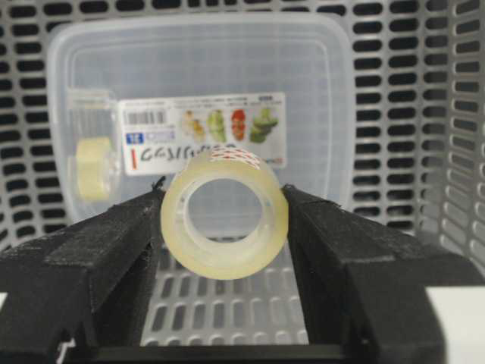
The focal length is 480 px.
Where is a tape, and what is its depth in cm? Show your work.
Pixel: (93, 152)
Edge pixels: (93, 138), (93, 201)
Size in the image = 201 − 138 = 63 px
Real size ≈ 4.0 cm
Distance = focal length × real size / size in the image = 480 × 4.0 / 63 = 30.5 cm
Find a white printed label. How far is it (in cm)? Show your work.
Pixel: (167, 130)
Edge pixels: (122, 137), (285, 130)
Size in the image = √((285 − 122)² + (137 − 130)²) = 163 px
Real size ≈ 11.2 cm
Distance = focal length × real size / size in the image = 480 × 11.2 / 163 = 33.0 cm
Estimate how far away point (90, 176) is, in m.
0.305
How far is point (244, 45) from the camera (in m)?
0.323
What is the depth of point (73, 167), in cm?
31.0
